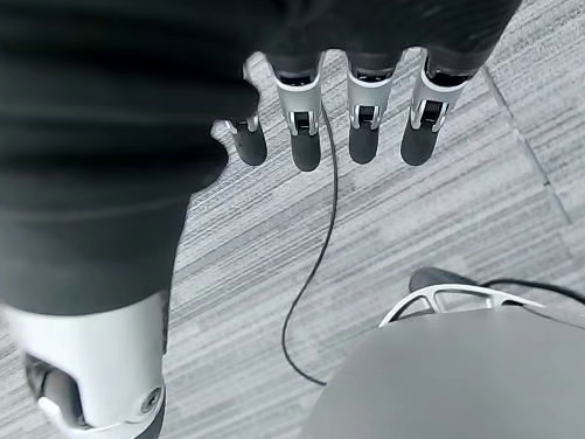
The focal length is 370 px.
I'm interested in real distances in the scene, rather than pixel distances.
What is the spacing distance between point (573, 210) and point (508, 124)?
0.15m

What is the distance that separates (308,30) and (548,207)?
572 millimetres

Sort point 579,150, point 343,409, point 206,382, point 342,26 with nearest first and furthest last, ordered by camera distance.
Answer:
point 342,26 → point 343,409 → point 579,150 → point 206,382

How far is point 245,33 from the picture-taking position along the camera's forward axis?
0.06 metres

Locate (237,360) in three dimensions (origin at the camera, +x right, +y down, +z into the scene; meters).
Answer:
(-0.101, 0.259, 0.659)

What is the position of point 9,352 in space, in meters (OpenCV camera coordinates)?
(-0.654, 0.307, 0.830)

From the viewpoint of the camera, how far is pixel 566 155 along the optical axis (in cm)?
52.8

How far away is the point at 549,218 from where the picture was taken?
1.731ft

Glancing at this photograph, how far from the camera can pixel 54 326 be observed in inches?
2.51

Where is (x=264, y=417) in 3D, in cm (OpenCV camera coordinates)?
(-5.0, 35.4, 63.6)

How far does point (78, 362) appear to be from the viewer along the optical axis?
0.07m

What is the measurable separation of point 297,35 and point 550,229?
22.64 inches

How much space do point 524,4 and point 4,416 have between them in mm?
1301

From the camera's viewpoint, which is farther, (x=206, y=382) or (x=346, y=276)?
(x=206, y=382)

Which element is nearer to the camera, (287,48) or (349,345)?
(287,48)

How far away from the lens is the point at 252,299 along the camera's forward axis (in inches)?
25.95

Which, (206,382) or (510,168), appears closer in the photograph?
(510,168)

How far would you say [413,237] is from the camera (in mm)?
581

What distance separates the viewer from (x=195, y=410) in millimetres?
678

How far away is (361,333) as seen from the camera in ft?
1.95

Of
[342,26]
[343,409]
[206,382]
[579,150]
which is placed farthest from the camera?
[206,382]

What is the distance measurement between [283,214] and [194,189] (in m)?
0.58

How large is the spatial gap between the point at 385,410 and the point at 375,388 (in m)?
0.01
